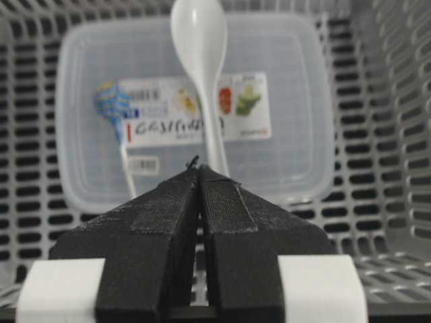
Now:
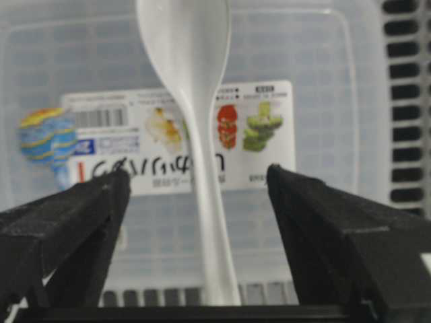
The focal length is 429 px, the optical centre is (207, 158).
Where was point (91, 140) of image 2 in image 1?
[136, 109]
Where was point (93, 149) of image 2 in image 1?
[137, 114]
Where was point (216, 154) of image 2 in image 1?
[218, 118]
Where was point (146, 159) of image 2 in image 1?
[172, 121]
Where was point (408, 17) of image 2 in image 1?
[347, 54]
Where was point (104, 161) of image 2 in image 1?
[144, 123]
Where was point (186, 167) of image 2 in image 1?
[198, 126]
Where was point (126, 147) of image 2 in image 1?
[159, 114]
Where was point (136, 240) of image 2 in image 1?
[163, 176]
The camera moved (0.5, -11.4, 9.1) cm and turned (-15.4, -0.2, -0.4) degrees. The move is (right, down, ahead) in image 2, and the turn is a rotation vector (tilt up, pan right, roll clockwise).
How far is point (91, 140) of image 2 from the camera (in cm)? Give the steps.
Same point in image 1: (136, 109)
Lens distortion: small
Corrected for the turn = (136, 109) rotated by (15.4, 0.2, 0.4) degrees = (133, -15)
Disparity in y = -15 - 140 = -155 px
Pixels from centre = -15 - 158 = -173 px
Depth = (focal length × move down - pixels from centre × move ahead) / disparity = (429 × (-11.4) - (-173) × 9.1) / (-155) = (-4890.6 - (-1574.3)) / (-155) = -3316.3 / (-155) = 21.4 cm
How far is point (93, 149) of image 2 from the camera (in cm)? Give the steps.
Same point in image 1: (137, 114)
Lens distortion: small
Corrected for the turn = (137, 114) rotated by (15.4, 0.2, 0.4) degrees = (135, -9)
Disparity in y = -9 - 149 = -158 px
Pixels from centre = -9 - 158 = -167 px
Depth = (focal length × move down - pixels from centre × move ahead) / disparity = (429 × (-11.4) - (-167) × 9.1) / (-158) = (-4890.6 - (-1519.7)) / (-158) = -3370.9 / (-158) = 21.3 cm
